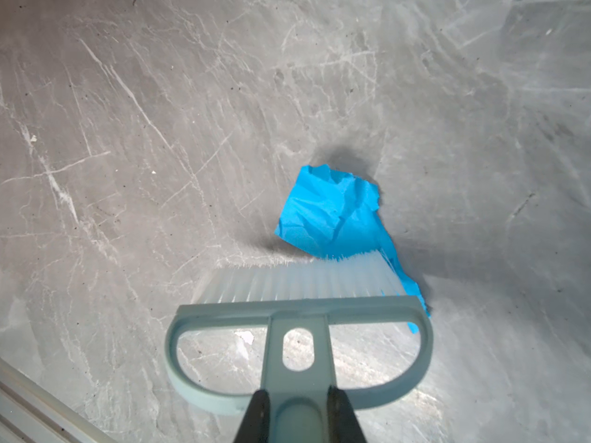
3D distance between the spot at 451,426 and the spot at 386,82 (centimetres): 17.6
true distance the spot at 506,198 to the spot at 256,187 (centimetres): 13.8
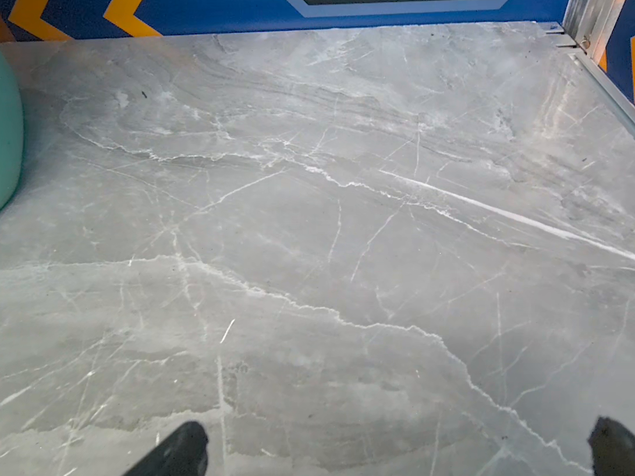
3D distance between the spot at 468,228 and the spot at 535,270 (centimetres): 4.3
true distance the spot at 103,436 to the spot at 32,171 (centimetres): 18.1
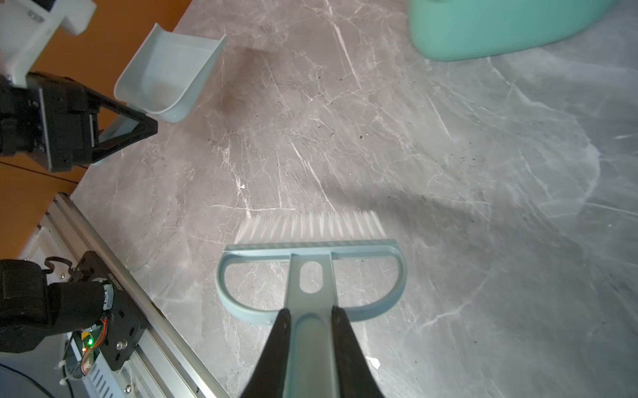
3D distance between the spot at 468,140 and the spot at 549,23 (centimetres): 11.5
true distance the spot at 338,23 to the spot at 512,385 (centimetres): 43.9
